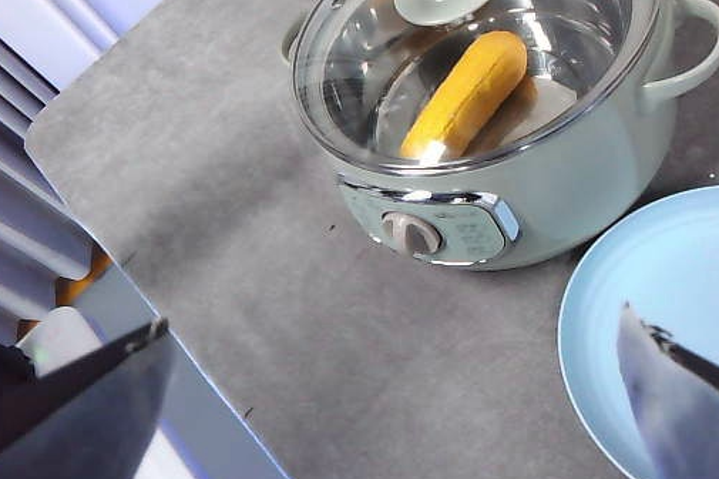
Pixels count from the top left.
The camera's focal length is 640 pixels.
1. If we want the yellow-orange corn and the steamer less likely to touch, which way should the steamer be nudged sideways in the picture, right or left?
Right.
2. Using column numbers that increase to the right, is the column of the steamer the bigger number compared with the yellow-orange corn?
Yes.
